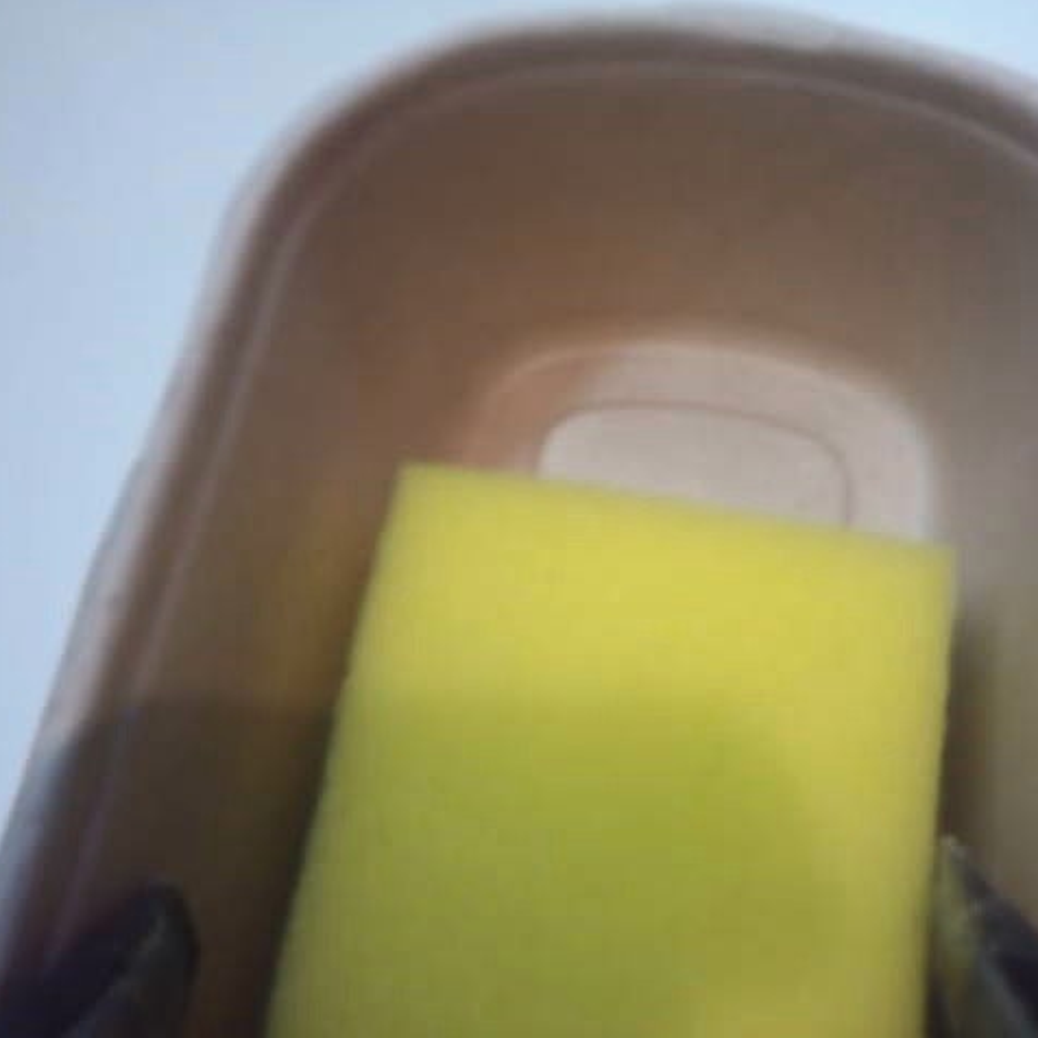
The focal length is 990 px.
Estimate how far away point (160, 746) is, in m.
0.102
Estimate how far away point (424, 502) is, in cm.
11.8
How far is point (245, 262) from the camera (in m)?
0.118
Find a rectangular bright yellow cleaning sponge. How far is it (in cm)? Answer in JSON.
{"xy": [629, 803], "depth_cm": 10.4}
